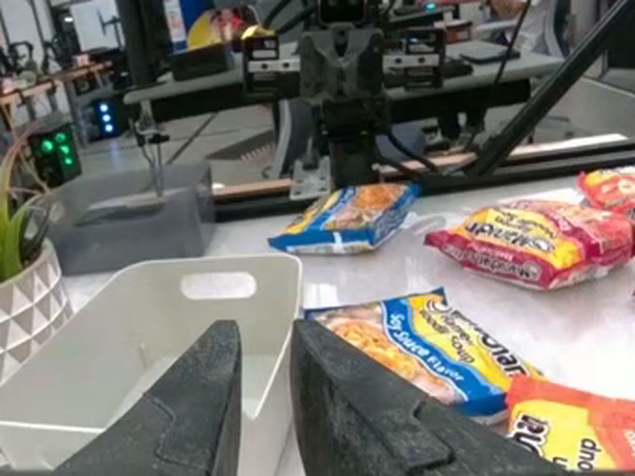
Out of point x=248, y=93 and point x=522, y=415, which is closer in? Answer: Point x=522, y=415
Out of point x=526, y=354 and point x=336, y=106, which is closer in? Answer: Point x=526, y=354
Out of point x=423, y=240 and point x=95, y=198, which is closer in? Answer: Point x=423, y=240
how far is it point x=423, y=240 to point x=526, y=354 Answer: Approximately 177 mm
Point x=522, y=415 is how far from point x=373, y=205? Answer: Approximately 349 mm
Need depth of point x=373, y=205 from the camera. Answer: Approximately 645 mm
